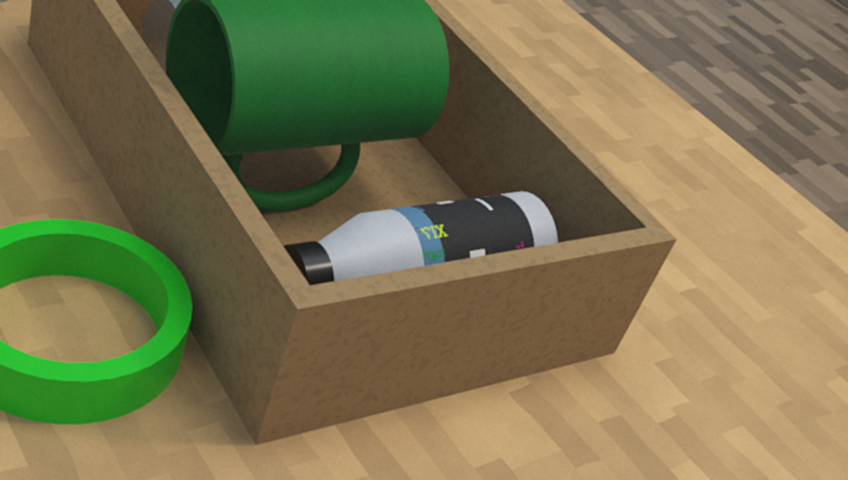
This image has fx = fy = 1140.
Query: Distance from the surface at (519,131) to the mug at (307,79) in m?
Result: 0.133 metres
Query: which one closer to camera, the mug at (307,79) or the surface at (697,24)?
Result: the mug at (307,79)
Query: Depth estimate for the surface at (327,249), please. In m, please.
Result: 0.500 metres
